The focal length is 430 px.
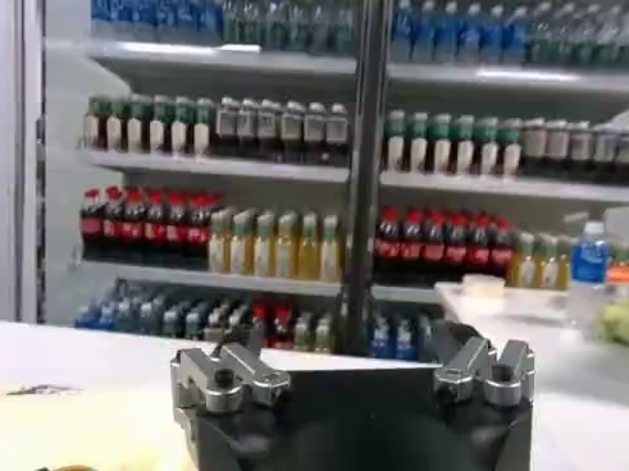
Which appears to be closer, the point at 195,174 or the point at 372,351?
the point at 372,351

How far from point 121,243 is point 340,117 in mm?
829

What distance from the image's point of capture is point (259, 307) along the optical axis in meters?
1.409

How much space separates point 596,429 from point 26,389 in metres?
0.592

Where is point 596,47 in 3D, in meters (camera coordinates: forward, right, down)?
(1.273, 0.880, -0.586)

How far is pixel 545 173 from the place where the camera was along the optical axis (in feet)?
4.321

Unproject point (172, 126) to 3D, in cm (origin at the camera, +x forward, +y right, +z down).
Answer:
(139.7, -45.6, -35.1)

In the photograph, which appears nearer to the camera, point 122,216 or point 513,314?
point 513,314

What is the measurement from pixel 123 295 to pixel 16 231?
86.5 cm

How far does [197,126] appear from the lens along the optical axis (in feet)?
4.552

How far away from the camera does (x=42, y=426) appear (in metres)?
0.382

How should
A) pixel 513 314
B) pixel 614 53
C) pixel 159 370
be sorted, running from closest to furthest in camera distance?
1. pixel 159 370
2. pixel 513 314
3. pixel 614 53

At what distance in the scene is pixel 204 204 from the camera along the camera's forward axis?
1.424 m

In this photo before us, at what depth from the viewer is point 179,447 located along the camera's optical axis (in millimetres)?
358

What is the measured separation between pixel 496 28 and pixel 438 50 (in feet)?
0.605

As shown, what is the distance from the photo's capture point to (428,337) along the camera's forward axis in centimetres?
129.6

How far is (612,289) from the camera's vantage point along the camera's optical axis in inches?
34.96

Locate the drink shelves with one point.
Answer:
(347,141)
